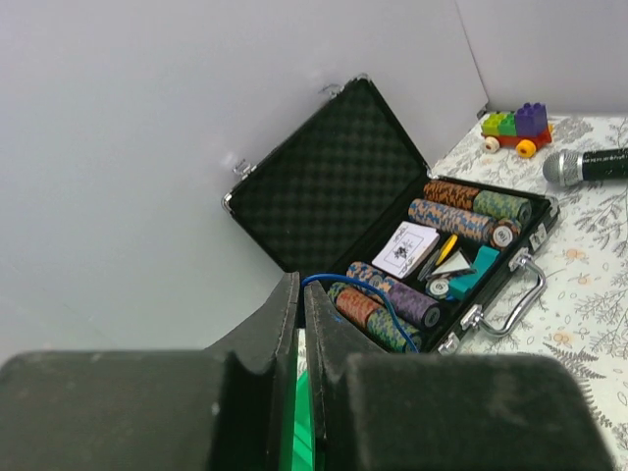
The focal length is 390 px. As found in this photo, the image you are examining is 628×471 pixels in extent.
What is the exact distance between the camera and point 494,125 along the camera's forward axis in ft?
2.109

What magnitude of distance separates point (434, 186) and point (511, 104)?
0.975 ft

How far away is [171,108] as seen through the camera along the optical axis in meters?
0.498

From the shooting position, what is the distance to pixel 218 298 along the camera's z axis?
603 mm

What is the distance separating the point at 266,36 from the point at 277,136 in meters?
0.137

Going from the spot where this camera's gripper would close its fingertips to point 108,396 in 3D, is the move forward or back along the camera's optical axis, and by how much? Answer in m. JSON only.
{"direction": "back", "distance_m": 0.118}

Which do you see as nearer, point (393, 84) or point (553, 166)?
point (553, 166)

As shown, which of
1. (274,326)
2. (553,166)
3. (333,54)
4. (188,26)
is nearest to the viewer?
(274,326)

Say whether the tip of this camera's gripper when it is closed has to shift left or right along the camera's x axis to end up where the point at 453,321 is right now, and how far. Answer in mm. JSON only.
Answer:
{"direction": "right", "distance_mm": 175}

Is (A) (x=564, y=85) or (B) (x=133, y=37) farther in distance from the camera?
(A) (x=564, y=85)

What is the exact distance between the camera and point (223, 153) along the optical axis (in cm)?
54.8

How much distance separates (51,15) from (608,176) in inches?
27.15

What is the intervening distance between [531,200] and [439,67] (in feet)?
1.078

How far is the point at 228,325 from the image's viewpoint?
62.5 cm

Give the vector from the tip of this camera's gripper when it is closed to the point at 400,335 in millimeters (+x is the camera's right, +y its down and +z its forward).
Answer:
(114, 97, 310)

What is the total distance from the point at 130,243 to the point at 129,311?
3.91 inches

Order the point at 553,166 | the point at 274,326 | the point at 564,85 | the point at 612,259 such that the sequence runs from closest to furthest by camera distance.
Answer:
1. the point at 274,326
2. the point at 612,259
3. the point at 553,166
4. the point at 564,85

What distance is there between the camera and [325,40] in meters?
0.577

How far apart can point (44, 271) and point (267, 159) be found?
319mm

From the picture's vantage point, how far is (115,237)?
1.655ft

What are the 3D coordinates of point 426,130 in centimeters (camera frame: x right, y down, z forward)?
(22.6, -20.4, 72.2)

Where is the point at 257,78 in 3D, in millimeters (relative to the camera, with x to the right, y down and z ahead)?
(-69, -228, 543)

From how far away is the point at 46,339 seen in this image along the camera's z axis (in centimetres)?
49.5

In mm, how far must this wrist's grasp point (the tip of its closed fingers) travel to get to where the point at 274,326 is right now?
56

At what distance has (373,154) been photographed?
2.046ft

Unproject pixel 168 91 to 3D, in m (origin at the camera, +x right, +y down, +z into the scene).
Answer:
(-0.177, -0.189, 0.491)

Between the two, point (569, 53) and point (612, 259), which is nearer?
point (612, 259)
